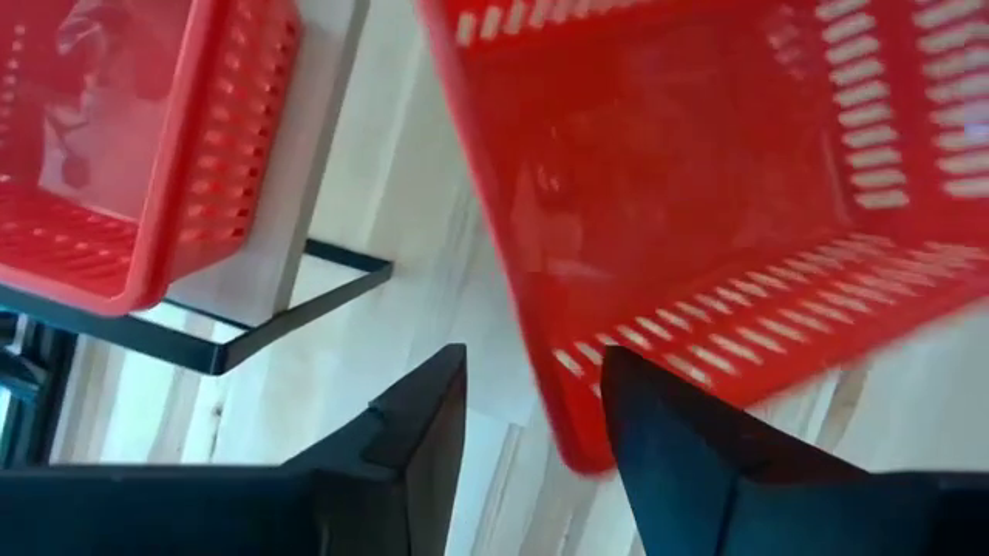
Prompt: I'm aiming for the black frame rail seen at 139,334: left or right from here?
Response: Going by the photo, left.

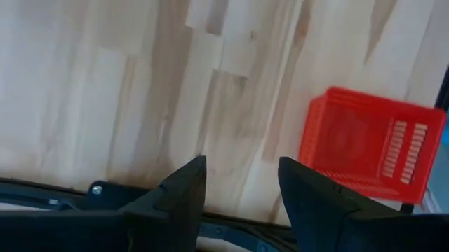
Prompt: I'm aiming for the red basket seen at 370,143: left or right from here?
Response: Going by the photo, right.

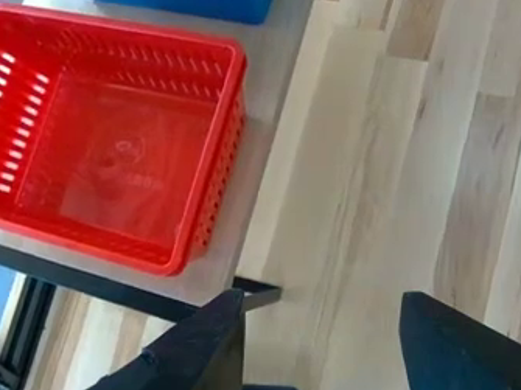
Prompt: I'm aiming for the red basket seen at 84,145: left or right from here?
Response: Going by the photo, left.

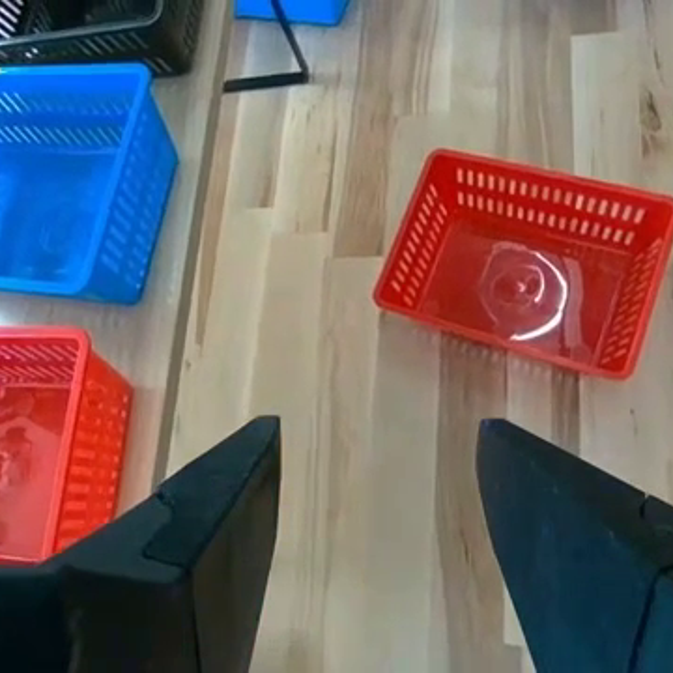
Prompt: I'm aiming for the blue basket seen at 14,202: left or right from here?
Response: Going by the photo, left.

